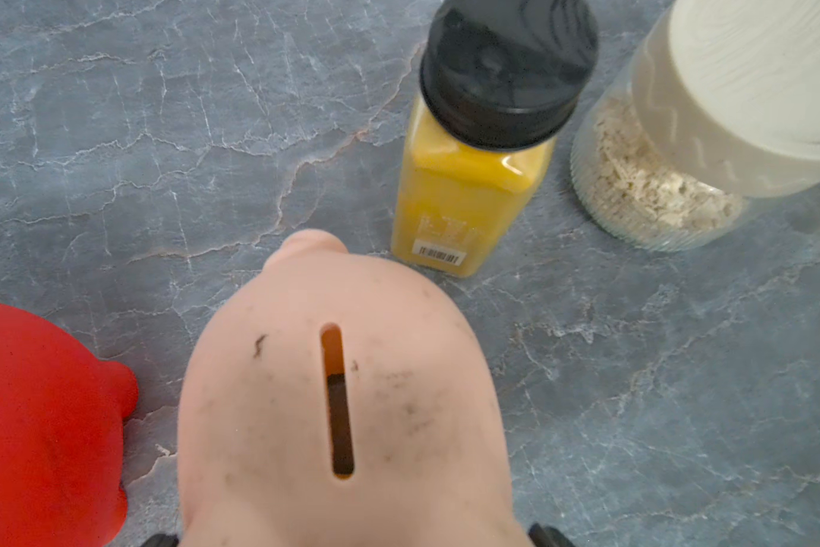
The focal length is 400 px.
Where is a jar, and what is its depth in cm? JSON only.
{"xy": [513, 37], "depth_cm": 9.9}
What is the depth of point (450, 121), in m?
0.107
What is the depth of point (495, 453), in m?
0.085
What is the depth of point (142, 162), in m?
0.220
